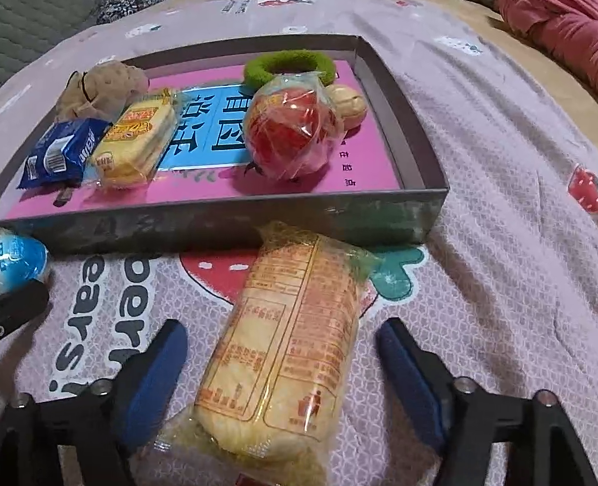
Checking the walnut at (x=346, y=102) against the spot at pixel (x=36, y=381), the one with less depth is the spot at pixel (x=36, y=381).
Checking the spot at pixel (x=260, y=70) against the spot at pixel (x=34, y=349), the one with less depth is the spot at pixel (x=34, y=349).
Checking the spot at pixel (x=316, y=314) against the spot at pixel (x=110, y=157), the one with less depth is the spot at pixel (x=316, y=314).
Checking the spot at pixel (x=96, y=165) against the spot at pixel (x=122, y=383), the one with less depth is the spot at pixel (x=122, y=383).
